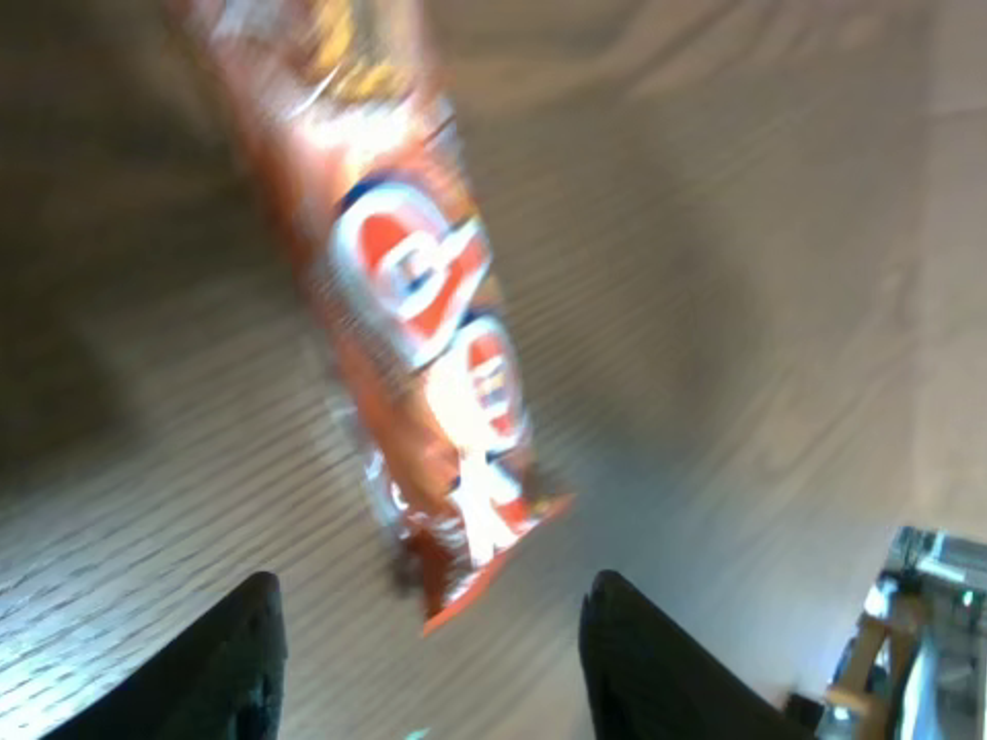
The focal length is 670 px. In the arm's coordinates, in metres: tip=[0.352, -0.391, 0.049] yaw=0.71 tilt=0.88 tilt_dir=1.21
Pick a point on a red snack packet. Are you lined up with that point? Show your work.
Red snack packet: at (321, 64)
Spot straight below the gripper: (232, 526)
Error right in the picture ≈ 0.004 m
Error up in the picture ≈ 0.083 m
Picture right, in the arm's axes = (cos(yaw), sin(yaw)) = (cos(0.71), sin(0.71)) = (0.758, 0.652)
Picture up, in the arm's axes = (-sin(yaw), cos(yaw)) = (-0.652, 0.758)
Move = error right × picture right + error up × picture up = 0.004 × (0.758, 0.652) + 0.083 × (-0.652, 0.758) = (-0.051, 0.066) m
New position = tip + move = (0.352, -0.391) + (-0.051, 0.066) = (0.301, -0.325) m
Distance to move = √((-0.051)² + 0.066²) = 0.083 m
Lined up (within 0.02 m)? 0.083 ≥ 0.02, so no
